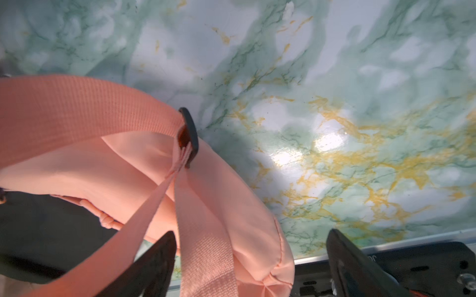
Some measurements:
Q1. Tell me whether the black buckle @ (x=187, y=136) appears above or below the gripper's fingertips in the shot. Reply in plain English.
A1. In the shot, the black buckle @ (x=187, y=136) is above the gripper's fingertips.

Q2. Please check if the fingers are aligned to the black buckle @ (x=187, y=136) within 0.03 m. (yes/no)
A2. No.

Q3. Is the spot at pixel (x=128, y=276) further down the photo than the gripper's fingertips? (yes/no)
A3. Yes.

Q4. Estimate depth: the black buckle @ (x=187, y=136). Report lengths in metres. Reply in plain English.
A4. Its depth is about 0.125 m.

